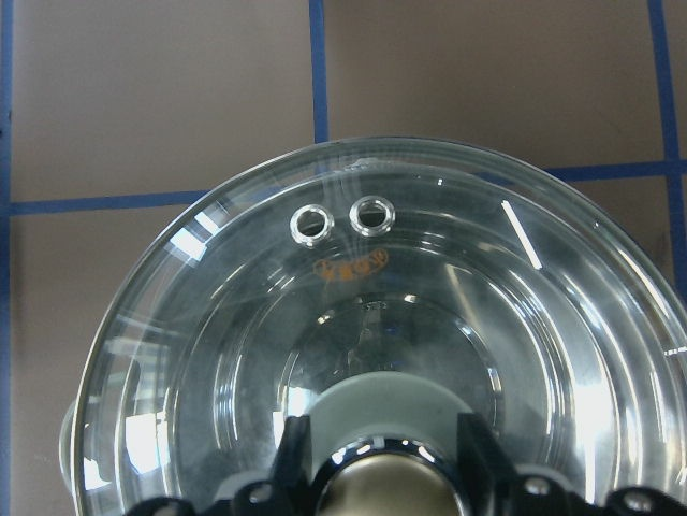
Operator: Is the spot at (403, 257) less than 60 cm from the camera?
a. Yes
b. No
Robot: a
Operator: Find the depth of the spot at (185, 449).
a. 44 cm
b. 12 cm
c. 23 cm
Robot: c
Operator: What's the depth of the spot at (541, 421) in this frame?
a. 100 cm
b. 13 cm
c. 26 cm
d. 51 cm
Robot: c
